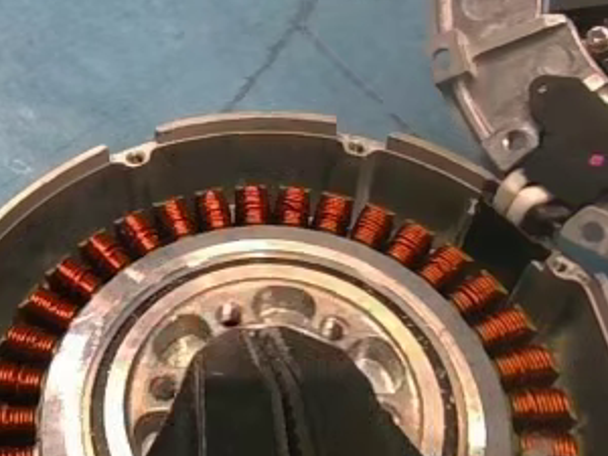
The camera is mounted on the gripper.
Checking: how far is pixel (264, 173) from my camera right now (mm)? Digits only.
129
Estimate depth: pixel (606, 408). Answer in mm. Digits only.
112
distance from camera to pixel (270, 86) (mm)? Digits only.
187
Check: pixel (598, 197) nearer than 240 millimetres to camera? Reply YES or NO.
YES.
